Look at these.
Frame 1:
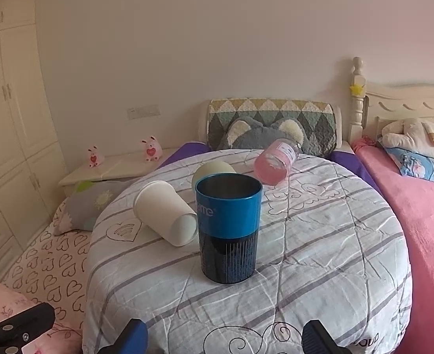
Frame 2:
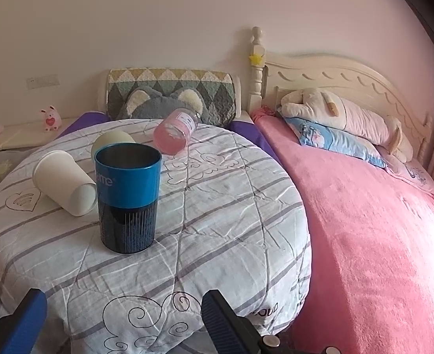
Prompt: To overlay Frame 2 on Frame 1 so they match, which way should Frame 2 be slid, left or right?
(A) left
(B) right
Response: (B)

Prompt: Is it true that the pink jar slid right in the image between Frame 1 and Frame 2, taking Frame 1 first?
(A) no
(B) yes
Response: (A)

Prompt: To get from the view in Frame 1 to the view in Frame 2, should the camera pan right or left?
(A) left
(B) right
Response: (B)

